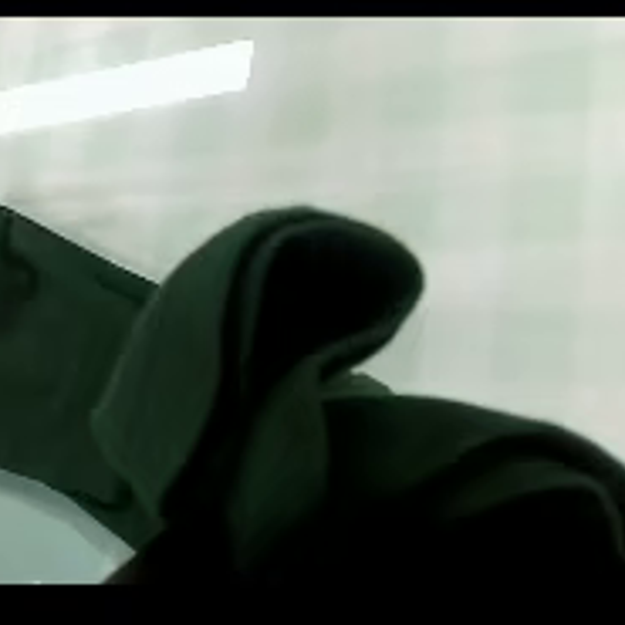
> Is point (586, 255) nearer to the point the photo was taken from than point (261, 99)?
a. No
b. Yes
b.
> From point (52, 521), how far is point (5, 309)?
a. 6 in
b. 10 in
a.
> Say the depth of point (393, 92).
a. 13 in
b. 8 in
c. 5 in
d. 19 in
d.
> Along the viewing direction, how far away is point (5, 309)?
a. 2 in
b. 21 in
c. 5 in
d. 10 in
b.
